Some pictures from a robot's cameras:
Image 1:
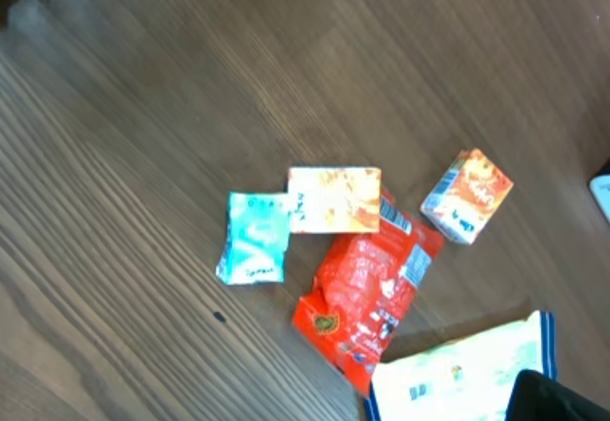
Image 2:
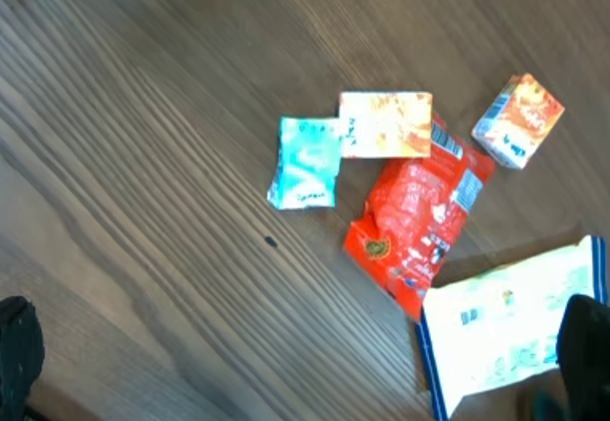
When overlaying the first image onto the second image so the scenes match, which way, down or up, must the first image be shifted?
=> Up.
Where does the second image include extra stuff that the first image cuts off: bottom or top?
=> Bottom.
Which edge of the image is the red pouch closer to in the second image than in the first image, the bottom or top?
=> Top.
